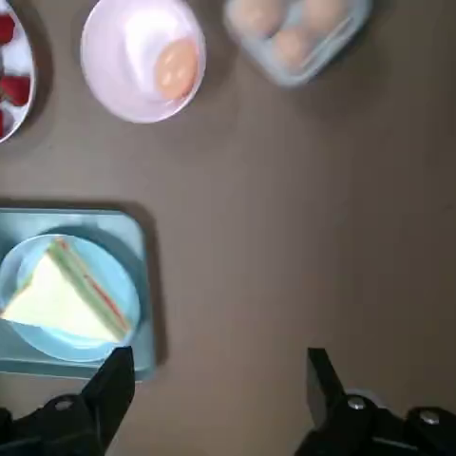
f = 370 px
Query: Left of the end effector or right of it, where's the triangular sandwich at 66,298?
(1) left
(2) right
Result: (1)
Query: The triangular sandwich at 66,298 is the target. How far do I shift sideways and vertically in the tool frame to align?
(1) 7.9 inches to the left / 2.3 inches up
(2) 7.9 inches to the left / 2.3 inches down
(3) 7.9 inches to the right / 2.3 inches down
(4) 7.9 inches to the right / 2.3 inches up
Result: (2)
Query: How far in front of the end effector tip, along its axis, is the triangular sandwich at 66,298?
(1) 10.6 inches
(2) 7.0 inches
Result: (1)
